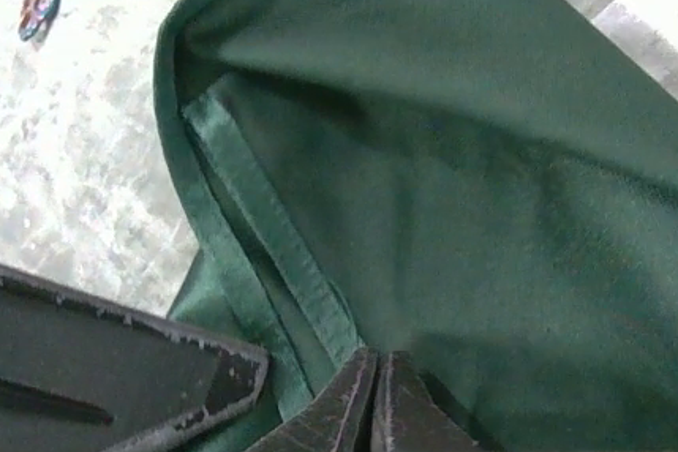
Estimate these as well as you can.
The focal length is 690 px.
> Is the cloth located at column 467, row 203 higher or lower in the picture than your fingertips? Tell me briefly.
The cloth located at column 467, row 203 is higher in the picture.
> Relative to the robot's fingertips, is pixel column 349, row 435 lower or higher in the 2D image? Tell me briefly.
Pixel column 349, row 435 is lower in the 2D image.
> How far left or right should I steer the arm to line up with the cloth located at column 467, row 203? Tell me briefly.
Probably 0.019 m to the right.
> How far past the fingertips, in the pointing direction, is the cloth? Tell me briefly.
Approx. 0.031 m.
